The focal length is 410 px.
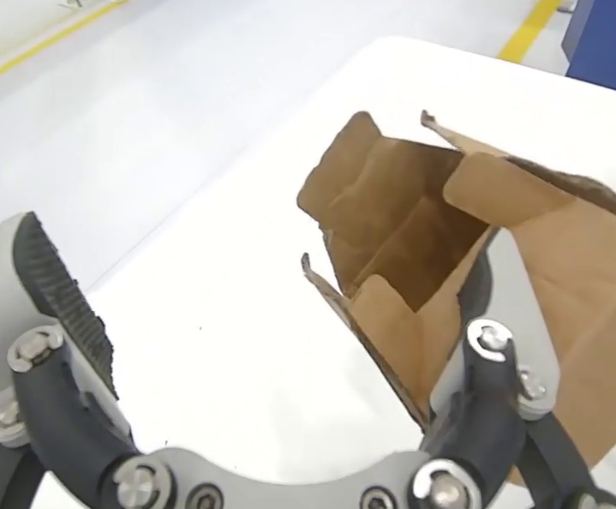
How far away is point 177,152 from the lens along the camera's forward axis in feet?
5.199

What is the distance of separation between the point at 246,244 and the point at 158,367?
16.4cm

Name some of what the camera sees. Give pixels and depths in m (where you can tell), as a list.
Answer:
- carton (609,308)
- table (257,226): 0.500 m

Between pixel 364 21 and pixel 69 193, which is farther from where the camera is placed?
pixel 364 21

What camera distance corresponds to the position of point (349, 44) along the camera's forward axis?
75.07 inches

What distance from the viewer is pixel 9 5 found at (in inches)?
80.97

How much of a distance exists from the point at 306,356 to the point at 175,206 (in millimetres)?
1162

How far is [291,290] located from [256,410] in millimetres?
126

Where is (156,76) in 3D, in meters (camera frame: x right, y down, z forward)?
(-0.745, -0.872, 1.909)

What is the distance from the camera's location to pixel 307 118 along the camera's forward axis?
60.3 cm

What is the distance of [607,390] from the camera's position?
14.2 cm

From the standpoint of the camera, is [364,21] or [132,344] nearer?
[132,344]

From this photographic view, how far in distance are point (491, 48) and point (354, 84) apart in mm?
1498

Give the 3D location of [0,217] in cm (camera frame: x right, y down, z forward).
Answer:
(-117.4, -13.7, 147.2)

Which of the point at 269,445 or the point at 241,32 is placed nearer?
the point at 269,445

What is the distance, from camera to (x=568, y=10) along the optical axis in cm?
187.6

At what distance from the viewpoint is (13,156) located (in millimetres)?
1663

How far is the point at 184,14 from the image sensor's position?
7.355 ft
